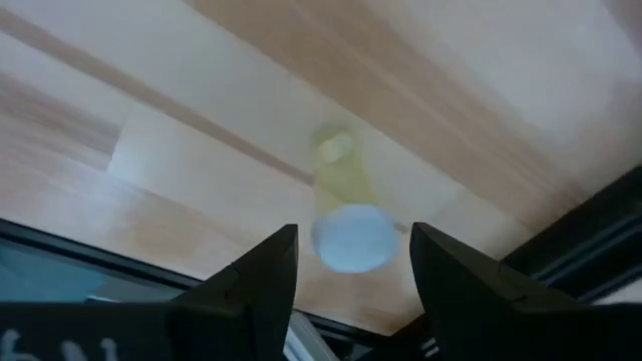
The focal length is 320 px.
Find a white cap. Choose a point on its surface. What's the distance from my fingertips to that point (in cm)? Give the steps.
Where the fingertips would meet: at (356, 237), depth ≈ 10.9 cm
White cap: at (355, 241), depth ≈ 9.7 cm
Ahead = object depth - fingertip depth = 9.7 - 10.9 = -1.2 cm
Right of the fingertips ≈ -0.1 cm
Down from the fingertips ≈ -0.1 cm
Total distance = √(ahead² + right² + down²) = √((-1.2)² + (-0.1)² + (-0.1)²) = 1.2 cm
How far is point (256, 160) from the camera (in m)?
0.15
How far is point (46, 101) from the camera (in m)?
0.13
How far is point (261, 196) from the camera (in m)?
0.16
